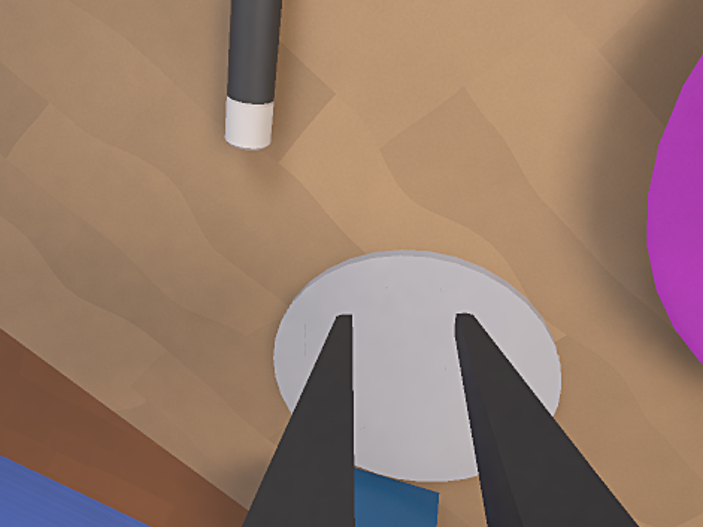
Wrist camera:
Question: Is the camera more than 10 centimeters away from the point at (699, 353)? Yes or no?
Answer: Yes

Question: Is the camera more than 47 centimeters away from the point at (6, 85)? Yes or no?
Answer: No

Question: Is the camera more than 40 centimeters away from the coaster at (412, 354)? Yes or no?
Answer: No

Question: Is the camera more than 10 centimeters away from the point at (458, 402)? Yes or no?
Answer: Yes

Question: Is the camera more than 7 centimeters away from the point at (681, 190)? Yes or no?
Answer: Yes

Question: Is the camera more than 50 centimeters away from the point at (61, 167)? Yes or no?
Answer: No

